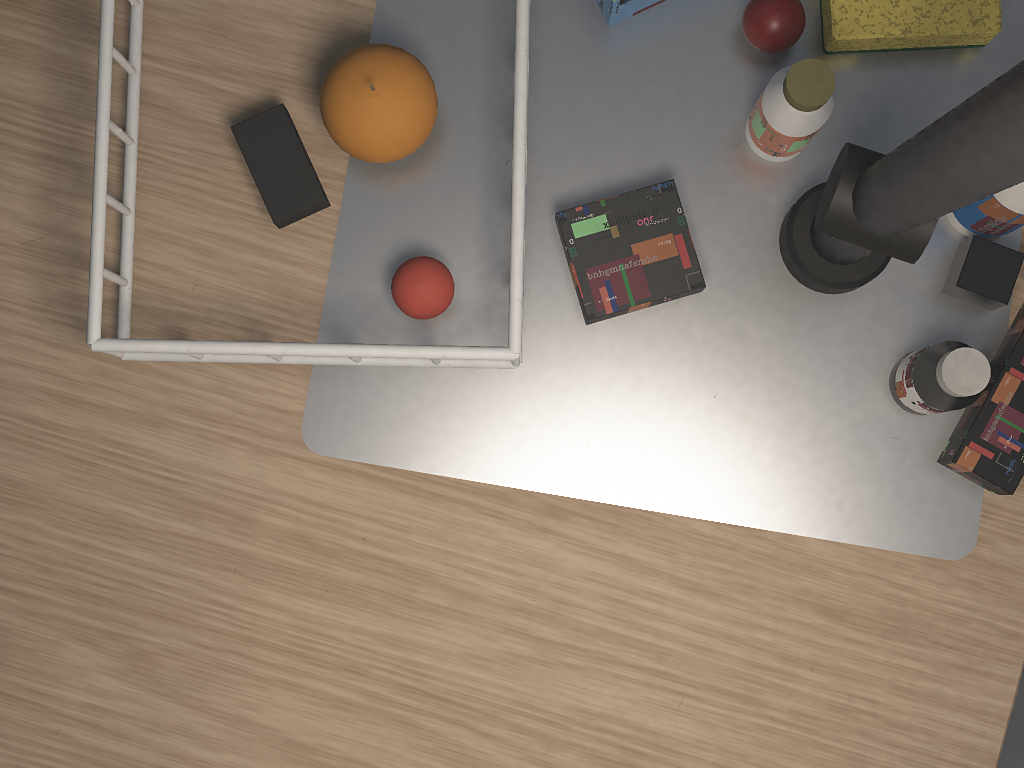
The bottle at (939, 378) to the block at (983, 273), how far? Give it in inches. approx. 4.2 in
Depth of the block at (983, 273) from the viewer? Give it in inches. approx. 38.5 in
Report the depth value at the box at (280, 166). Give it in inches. approx. 39.4 in
